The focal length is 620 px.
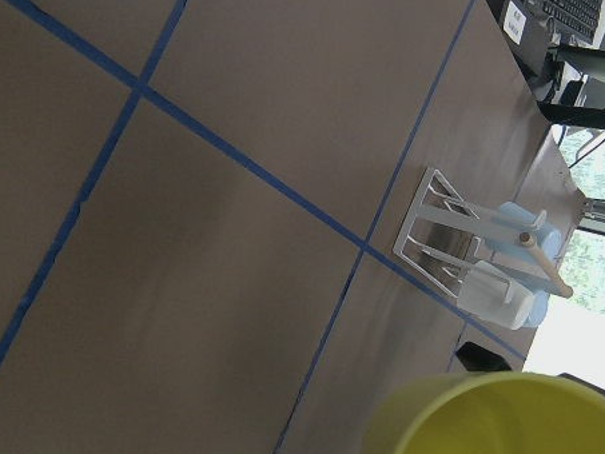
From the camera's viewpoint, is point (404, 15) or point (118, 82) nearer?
point (118, 82)

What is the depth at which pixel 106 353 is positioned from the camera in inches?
21.12

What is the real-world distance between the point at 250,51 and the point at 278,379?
376mm

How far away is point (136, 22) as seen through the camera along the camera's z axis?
18.83 inches

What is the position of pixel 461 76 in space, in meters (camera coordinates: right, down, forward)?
(0.227, -0.215, 0.879)

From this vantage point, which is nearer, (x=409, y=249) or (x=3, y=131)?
(x=3, y=131)

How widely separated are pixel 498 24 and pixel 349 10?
0.452 m

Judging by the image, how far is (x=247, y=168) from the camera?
1.992 ft

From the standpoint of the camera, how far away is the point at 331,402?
0.831 meters

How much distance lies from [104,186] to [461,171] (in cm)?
61.1

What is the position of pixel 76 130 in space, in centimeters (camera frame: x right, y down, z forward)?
(-16.9, -7.3, 46.5)

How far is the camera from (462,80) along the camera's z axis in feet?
2.905

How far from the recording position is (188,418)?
0.634 metres

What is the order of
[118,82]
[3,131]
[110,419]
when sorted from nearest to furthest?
[3,131] → [118,82] → [110,419]

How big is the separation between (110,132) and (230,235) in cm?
17.0

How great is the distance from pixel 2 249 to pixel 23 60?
5.25 inches

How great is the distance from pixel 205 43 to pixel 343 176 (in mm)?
258

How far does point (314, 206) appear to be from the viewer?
27.59 inches

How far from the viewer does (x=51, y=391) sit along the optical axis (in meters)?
0.506

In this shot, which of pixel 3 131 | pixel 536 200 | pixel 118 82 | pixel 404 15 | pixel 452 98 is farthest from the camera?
pixel 536 200

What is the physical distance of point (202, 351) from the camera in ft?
2.050

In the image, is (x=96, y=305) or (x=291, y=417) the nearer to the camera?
(x=96, y=305)

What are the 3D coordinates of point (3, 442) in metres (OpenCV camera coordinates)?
(-0.230, 0.166, 0.485)
